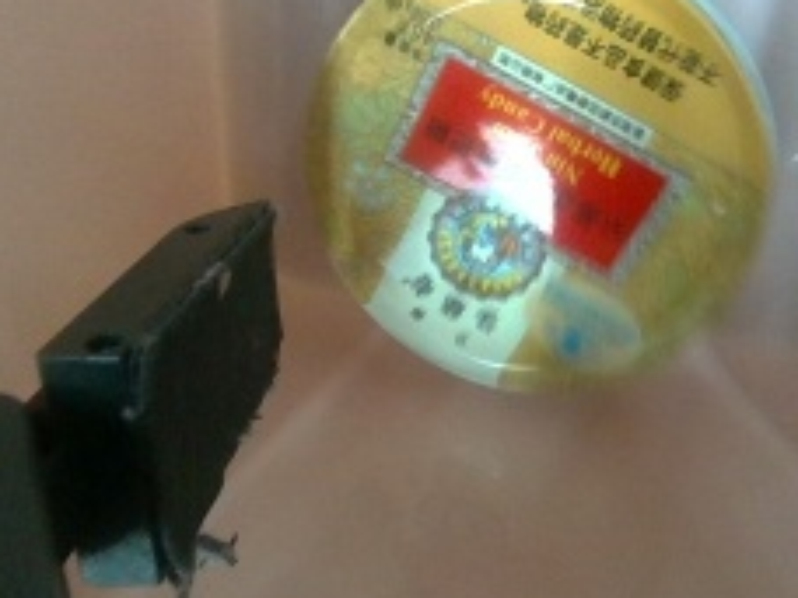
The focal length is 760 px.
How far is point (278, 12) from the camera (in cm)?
13.2
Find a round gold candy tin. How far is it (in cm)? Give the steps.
Location: (544, 131)
Endpoints: (309, 162), (771, 162)
Size in the image = 771 - 309 = 462 px
Real size ≈ 6.9 cm
Depth = focal length · real size / size in the image = 760 · 6.9 / 462 = 11.4 cm
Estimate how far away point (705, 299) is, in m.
0.116
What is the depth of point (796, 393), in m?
0.153
